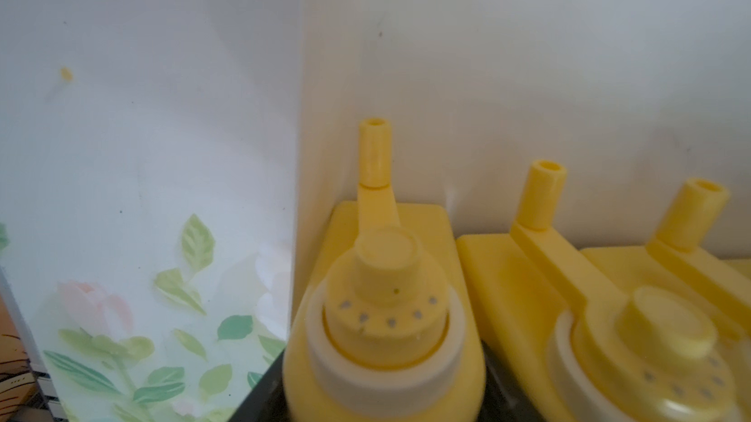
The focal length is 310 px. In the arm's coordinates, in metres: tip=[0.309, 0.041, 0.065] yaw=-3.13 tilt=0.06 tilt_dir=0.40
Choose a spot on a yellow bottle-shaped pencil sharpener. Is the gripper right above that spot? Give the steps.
Yellow bottle-shaped pencil sharpener: at (612, 357)
Where the gripper would land: (396, 248)
Offset right in the picture ≈ 0.045 m
Offset up in the picture ≈ 0.033 m, after correcting for the viewing angle (in raw pixels, the point is below the landing spot)
Picture right, in the arm's axes = (cos(yaw), sin(yaw)) = (cos(-3.13), sin(-3.13)) = (-1.000, -0.012)
Picture up, in the arm's axes = (-sin(yaw), cos(yaw)) = (0.012, -1.000)
Move = offset right × picture right + offset up × picture up = 0.045 × (-1.000, -0.012) + 0.033 × (0.012, -1.000) = (-0.045, -0.034) m
Target = tip + move = (0.309, 0.041) + (-0.045, -0.034) = (0.264, 0.007) m
Distance to move = √((-0.045)² + (-0.034)²) = 0.056 m
Lined up (within 0.02 m)? 0.056 ≥ 0.02, so no
